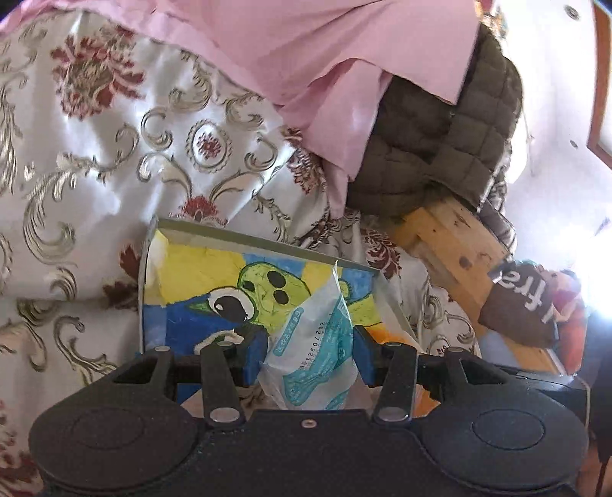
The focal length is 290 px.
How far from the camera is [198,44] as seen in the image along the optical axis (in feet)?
1.068

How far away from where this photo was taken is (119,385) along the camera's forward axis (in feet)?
0.196

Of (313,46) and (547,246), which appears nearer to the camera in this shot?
(313,46)

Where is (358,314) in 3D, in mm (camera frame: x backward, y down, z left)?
(-400, 71, -70)

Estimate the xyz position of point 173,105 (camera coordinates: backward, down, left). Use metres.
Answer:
(-0.292, -0.201, 0.172)

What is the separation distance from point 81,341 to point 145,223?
0.130 m

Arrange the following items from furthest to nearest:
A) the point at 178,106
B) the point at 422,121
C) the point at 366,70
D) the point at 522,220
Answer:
the point at 522,220 > the point at 422,121 > the point at 366,70 > the point at 178,106

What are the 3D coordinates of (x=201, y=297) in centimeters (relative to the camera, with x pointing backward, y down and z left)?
(-25.8, 3.2, 10.3)

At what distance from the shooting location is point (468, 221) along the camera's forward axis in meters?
0.562

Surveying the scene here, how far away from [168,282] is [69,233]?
4.16 inches

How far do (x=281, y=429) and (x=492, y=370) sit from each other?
0.213ft

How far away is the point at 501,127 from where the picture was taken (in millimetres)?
467

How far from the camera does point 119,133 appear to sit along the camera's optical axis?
0.232 m

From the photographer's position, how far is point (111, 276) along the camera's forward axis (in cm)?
20.2

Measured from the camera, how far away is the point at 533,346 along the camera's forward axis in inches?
15.82

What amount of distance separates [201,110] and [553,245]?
284.7cm

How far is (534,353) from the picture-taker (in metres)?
0.397

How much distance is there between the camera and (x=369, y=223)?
24.35 inches

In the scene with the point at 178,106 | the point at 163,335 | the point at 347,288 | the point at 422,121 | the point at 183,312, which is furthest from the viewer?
the point at 422,121

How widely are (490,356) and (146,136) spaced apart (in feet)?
2.178

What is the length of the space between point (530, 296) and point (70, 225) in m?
0.669

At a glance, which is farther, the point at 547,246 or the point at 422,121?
the point at 547,246

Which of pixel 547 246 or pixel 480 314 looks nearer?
pixel 480 314
